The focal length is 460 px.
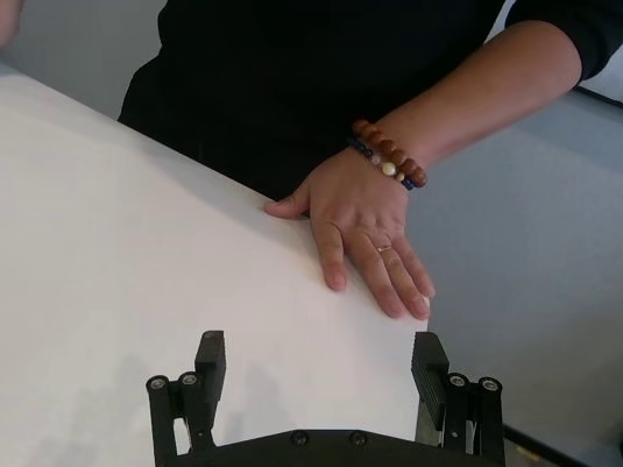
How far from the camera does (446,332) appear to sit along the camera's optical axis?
4.689 ft

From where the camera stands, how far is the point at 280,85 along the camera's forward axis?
1.535ft

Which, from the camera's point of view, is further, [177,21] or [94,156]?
[177,21]

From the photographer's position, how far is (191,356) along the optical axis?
0.258 meters

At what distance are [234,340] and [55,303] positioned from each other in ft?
0.344

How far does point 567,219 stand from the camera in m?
1.202

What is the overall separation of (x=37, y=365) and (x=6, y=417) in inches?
1.18

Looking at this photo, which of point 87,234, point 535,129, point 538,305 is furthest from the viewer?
point 538,305

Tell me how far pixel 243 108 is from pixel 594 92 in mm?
932

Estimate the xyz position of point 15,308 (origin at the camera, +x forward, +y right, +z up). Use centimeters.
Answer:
(23.8, -15.9, -4.0)

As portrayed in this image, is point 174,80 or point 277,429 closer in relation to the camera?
point 277,429

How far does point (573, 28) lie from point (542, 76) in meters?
0.054

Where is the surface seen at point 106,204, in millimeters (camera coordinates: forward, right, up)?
(352, -161, 23)

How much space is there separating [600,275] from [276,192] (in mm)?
1064

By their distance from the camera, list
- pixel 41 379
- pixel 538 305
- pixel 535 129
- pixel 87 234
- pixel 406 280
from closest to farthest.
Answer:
pixel 41 379 → pixel 87 234 → pixel 406 280 → pixel 535 129 → pixel 538 305

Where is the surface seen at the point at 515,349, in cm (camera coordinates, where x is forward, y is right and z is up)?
(139.0, 60.0, -34.3)

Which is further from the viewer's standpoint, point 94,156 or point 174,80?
point 174,80

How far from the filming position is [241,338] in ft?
0.940

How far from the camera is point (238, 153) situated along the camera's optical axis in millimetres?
526

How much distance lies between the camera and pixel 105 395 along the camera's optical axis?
0.711ft

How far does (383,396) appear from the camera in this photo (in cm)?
29.2

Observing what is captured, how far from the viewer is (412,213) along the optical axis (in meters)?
1.296

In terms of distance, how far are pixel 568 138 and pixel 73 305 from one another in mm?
1182
